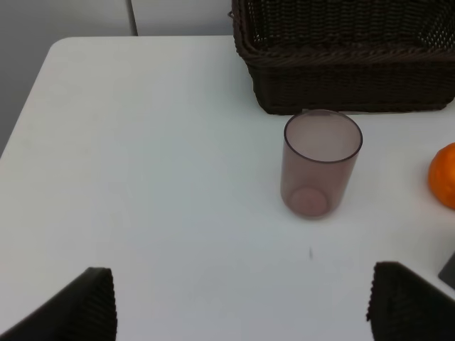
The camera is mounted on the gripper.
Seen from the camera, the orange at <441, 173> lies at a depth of 43 cm.
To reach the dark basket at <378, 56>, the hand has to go right.
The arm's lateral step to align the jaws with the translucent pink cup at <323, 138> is 8 cm to the right.
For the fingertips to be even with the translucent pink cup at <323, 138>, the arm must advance 28 cm.
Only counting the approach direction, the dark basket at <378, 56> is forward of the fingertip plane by 36 cm.
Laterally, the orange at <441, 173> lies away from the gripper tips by 21 cm to the right.
